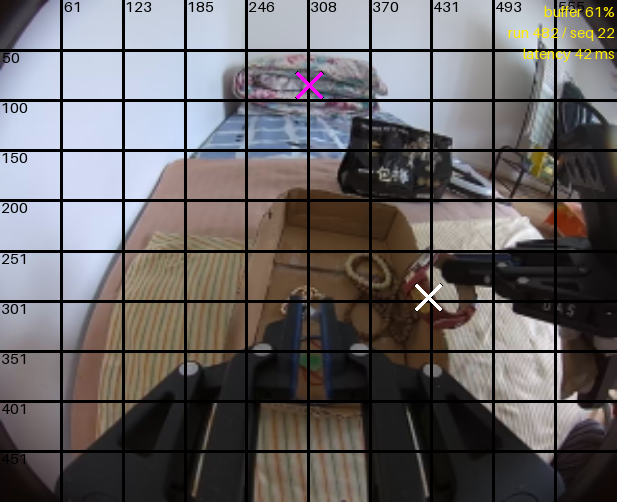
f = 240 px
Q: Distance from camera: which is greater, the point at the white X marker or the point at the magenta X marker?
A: The point at the magenta X marker
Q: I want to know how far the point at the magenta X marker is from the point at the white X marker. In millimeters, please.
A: 1111 mm
